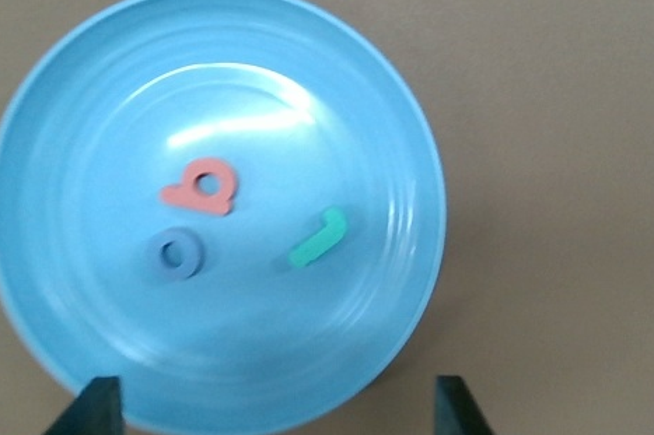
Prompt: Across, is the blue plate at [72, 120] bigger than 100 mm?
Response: yes

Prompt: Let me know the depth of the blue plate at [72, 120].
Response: I'd estimate 24.2 cm.

